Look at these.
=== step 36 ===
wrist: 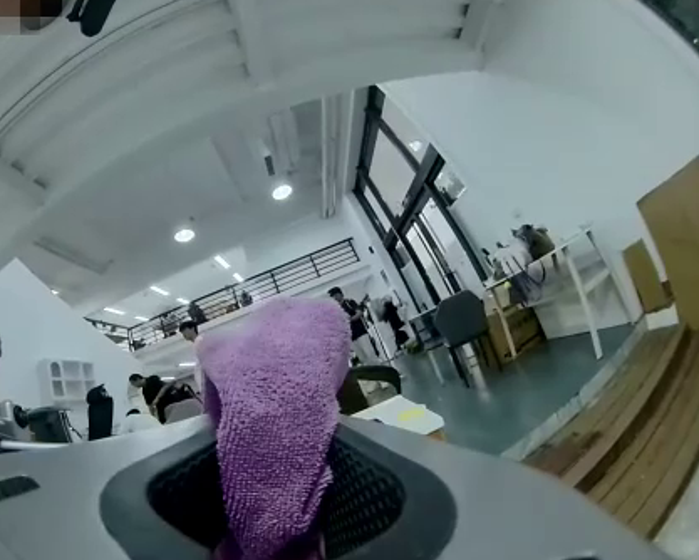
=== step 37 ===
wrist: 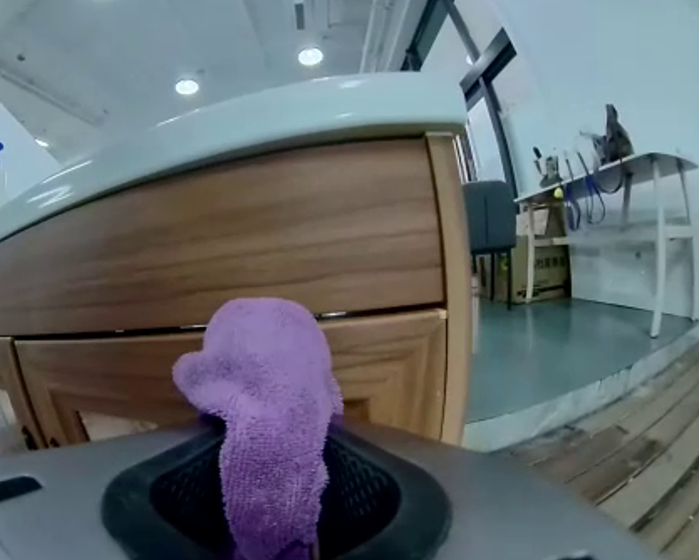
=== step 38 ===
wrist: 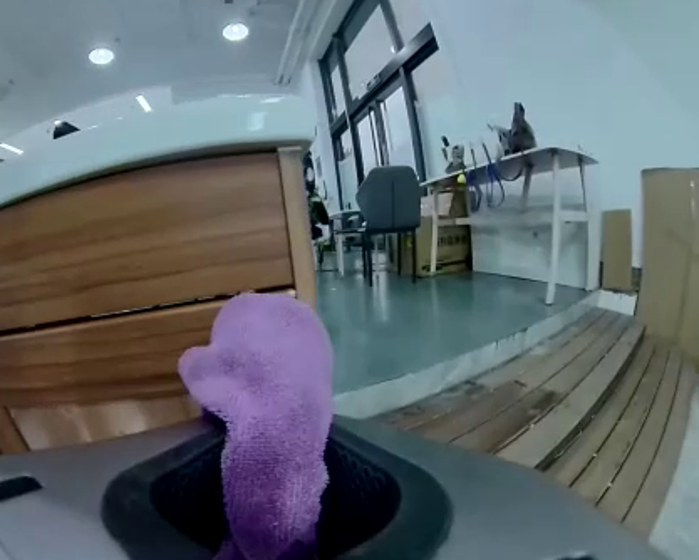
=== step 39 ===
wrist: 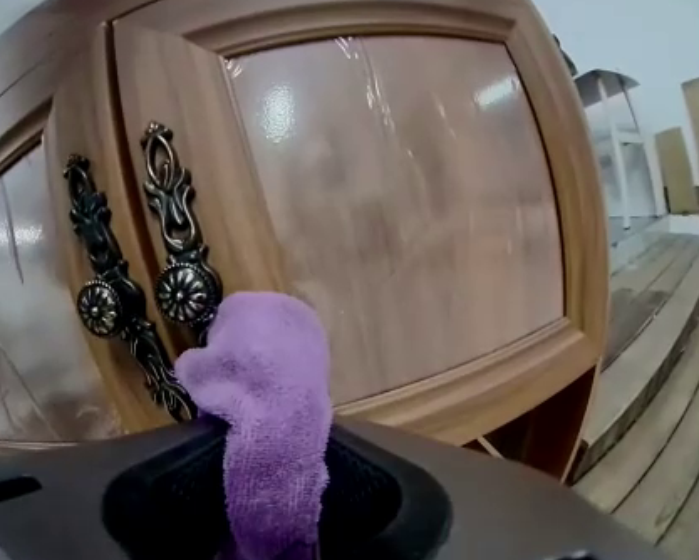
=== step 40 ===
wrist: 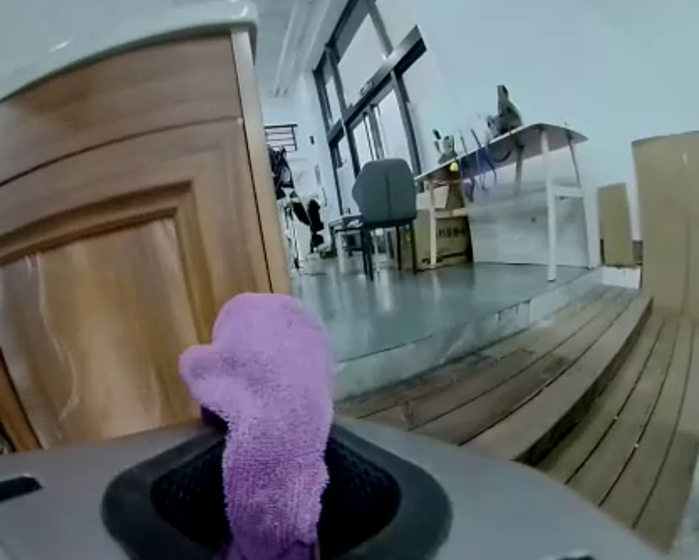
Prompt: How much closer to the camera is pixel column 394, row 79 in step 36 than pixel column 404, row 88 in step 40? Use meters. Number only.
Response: 1.33

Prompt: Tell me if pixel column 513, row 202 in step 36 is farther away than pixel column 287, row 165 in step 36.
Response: no

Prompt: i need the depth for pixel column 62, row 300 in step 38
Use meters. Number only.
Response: 0.08

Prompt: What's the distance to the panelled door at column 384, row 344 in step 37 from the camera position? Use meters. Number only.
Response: 0.12

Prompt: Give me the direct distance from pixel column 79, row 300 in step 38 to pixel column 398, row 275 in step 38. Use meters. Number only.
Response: 2.22

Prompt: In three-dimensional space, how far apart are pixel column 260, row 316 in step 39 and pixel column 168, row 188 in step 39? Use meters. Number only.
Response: 0.06

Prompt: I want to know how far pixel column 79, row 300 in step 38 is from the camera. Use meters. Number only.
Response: 0.08

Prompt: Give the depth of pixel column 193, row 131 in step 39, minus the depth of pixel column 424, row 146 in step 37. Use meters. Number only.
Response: -0.04

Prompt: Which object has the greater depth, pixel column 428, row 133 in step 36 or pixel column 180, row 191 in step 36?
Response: pixel column 180, row 191 in step 36

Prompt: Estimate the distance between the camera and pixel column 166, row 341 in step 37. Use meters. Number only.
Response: 0.10

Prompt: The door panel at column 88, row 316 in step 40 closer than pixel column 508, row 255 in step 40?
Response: yes

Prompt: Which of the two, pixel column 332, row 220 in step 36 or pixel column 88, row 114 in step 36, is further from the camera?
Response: pixel column 332, row 220 in step 36

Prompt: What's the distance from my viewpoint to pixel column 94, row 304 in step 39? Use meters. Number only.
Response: 0.07

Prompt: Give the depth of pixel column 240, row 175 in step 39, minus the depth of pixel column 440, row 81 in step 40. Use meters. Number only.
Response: -2.12

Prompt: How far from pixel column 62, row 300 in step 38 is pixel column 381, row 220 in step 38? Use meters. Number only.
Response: 1.73

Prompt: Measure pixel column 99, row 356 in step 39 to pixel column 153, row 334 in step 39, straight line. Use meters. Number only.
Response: 0.04

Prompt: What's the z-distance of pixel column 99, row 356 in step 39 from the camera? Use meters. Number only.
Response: 0.08

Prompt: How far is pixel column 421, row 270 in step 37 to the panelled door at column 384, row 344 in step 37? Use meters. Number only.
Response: 0.04

